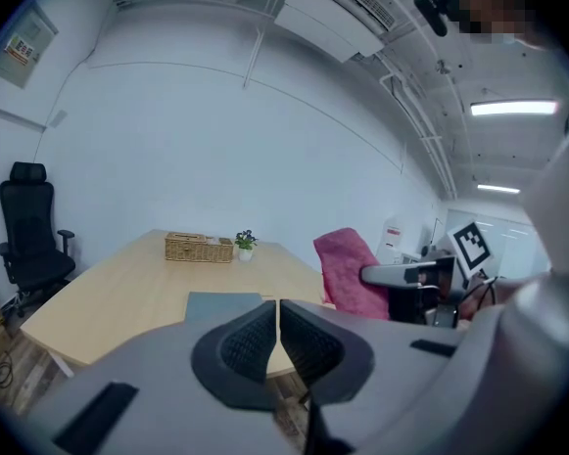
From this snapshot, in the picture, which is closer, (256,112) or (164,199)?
(164,199)

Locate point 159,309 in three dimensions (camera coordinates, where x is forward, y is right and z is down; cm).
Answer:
(27.0, -31.2, 21.2)

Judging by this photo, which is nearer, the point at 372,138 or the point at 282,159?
the point at 282,159

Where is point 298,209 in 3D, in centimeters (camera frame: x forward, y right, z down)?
(136.1, 12.9, -16.4)

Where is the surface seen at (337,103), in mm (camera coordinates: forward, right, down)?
(1363, 639, -1441)

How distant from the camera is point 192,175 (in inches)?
37.73

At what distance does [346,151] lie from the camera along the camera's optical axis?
1501 mm

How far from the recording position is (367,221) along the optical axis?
5.878 feet

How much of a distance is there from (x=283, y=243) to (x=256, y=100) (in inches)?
52.14

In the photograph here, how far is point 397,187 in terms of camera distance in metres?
2.034

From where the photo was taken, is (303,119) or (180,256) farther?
(303,119)

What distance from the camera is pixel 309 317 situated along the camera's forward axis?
0.079 metres

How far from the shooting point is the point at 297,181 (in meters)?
1.312

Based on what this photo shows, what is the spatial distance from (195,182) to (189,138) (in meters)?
0.357

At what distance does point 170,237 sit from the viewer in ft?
1.716

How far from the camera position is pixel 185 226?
1.000 meters

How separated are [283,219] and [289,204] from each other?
0.144 meters

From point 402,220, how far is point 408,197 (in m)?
0.820

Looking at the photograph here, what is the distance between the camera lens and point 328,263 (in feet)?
0.728

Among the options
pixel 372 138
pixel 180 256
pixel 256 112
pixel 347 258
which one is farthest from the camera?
pixel 372 138

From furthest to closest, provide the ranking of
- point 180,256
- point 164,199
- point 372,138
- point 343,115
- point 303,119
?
point 372,138 > point 343,115 > point 303,119 > point 164,199 > point 180,256

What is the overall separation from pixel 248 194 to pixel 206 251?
2.227 ft

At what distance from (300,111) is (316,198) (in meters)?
0.884
